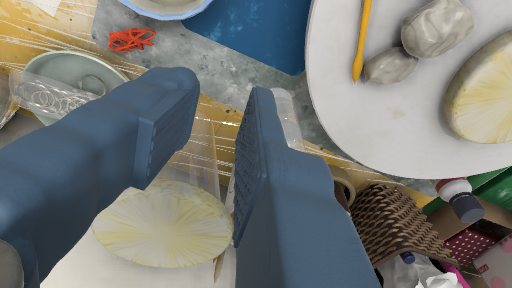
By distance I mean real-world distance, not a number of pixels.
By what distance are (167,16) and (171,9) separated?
12 mm

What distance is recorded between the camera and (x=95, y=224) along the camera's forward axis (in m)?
0.206

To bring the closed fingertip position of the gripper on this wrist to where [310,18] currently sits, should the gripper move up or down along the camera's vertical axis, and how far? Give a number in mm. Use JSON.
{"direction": "up", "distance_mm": 63}

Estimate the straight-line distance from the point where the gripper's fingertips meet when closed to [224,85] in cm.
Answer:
14.9

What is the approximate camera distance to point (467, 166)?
274mm

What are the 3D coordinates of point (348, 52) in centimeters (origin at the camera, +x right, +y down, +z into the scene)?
(6.2, -6.1, 19.7)

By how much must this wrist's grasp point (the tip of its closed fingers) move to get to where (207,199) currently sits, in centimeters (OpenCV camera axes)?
(-2.6, 5.2, 5.6)

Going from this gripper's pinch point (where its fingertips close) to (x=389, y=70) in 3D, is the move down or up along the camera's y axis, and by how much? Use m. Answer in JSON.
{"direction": "up", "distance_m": 0.034}

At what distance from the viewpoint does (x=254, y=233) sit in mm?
78

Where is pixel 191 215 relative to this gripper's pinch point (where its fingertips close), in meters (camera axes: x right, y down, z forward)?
(-0.037, 0.063, 0.059)

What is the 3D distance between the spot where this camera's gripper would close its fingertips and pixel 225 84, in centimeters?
14.9

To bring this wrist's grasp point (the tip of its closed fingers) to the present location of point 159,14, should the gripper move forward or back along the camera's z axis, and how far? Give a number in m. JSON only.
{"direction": "forward", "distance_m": 0.046}

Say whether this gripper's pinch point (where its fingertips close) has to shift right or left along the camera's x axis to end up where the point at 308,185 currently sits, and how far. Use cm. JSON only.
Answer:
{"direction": "right", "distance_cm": 2.1}

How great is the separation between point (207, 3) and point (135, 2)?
0.047 metres

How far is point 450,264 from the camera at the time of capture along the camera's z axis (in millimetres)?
327

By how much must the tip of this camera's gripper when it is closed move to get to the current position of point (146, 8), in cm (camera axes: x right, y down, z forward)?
(-6.4, -7.3, 4.8)

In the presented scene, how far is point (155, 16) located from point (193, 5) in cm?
2.6

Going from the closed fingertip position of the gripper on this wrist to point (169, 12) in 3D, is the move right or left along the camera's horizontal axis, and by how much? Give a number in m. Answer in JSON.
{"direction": "left", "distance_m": 0.050}

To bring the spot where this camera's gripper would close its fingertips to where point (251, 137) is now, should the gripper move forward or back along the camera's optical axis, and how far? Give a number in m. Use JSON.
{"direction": "back", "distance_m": 0.038}

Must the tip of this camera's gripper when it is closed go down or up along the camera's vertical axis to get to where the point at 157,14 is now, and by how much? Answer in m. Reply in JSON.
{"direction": "up", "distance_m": 0.069}
